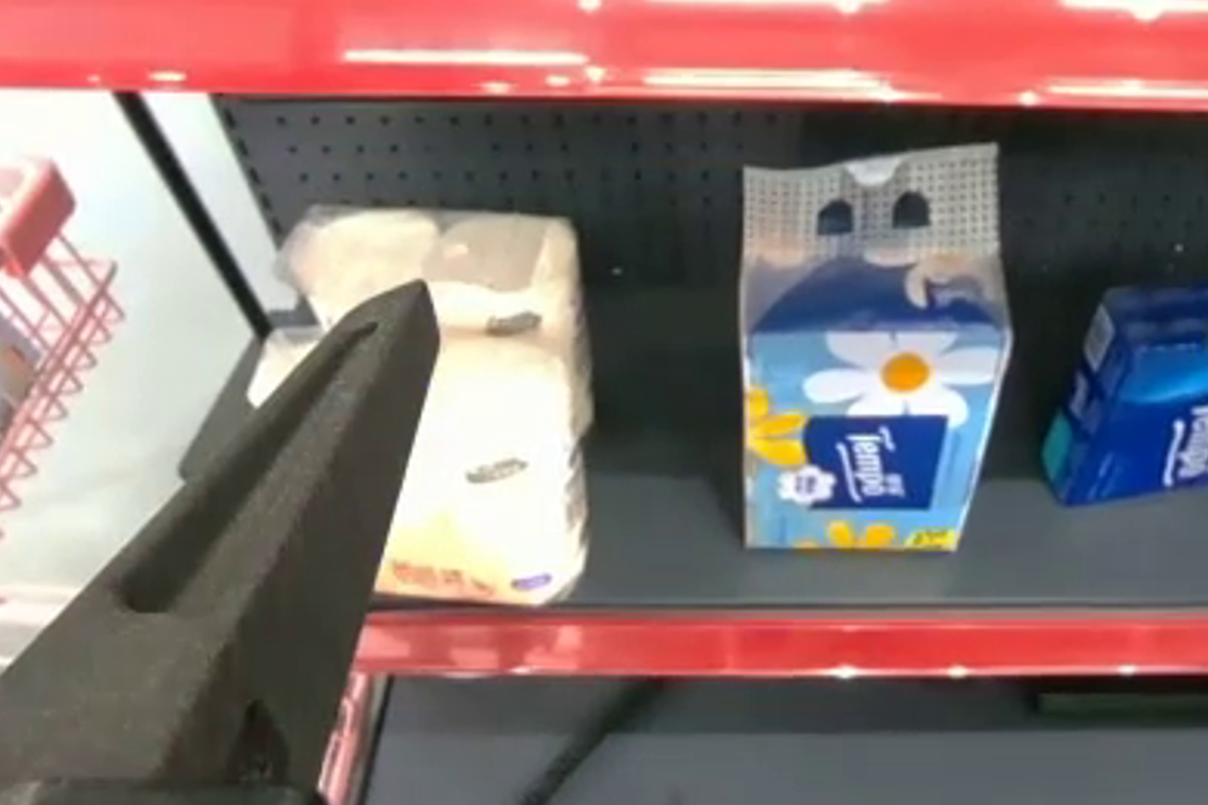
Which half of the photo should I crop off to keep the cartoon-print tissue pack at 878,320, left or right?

Left

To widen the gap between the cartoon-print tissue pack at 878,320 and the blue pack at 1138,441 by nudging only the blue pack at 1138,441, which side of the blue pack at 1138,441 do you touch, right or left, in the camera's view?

Left

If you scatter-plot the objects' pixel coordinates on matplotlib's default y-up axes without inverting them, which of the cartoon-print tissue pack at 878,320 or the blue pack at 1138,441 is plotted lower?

The cartoon-print tissue pack

